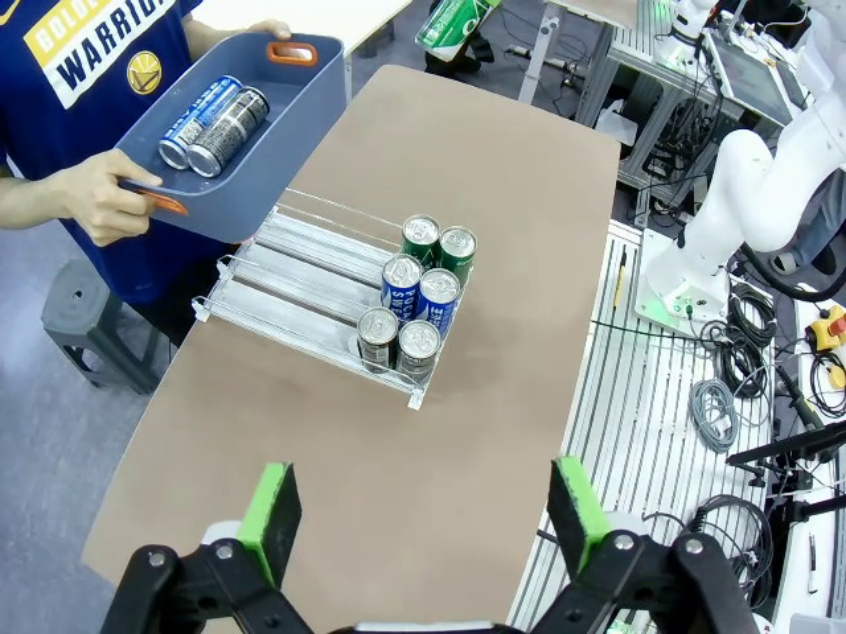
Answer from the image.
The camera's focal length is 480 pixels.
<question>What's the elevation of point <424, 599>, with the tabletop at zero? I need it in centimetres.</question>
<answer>0.0</answer>
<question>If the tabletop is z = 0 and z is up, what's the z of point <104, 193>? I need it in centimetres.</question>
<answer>33.7</answer>
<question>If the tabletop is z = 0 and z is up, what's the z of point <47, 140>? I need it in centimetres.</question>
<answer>33.5</answer>
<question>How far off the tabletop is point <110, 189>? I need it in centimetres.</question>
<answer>33.6</answer>
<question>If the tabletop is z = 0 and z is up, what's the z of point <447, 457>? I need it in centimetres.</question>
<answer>0.0</answer>
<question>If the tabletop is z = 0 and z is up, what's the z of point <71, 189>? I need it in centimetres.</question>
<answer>33.2</answer>
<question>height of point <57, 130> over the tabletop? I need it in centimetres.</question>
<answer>33.9</answer>
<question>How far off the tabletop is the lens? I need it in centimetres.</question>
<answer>66.2</answer>
